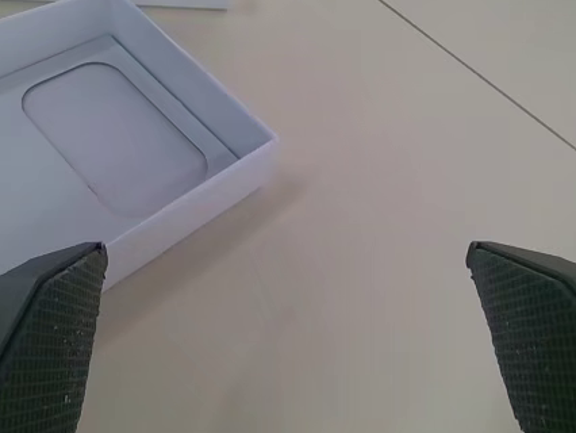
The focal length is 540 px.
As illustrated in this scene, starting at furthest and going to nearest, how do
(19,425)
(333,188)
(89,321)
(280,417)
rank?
(333,188), (280,417), (89,321), (19,425)

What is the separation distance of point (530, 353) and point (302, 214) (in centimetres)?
12.3

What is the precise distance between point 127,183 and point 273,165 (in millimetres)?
54

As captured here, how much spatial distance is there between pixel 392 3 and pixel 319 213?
0.523ft

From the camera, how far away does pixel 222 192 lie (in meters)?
0.180

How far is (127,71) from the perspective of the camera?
22.1cm

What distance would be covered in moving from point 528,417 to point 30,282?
0.078 metres

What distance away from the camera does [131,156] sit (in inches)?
7.74

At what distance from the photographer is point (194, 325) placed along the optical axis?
16.4 centimetres

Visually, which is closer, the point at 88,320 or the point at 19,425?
the point at 19,425

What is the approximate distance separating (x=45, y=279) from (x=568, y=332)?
2.86 inches

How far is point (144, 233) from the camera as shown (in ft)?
0.512

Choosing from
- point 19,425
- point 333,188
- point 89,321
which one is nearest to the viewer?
point 19,425

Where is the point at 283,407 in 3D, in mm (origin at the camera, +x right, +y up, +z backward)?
(-1, -56, -155)

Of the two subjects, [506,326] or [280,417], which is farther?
[280,417]

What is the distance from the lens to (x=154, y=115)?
21.1 centimetres

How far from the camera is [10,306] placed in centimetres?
6.7

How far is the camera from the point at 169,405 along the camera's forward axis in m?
0.145

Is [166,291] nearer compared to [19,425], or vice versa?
[19,425]

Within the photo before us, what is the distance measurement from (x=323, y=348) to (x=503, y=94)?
0.179 m

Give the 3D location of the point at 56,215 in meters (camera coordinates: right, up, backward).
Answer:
(-0.078, 0.000, -0.173)

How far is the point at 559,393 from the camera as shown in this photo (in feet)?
0.253

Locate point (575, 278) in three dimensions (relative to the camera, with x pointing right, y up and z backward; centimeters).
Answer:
(4.0, -0.9, -7.8)
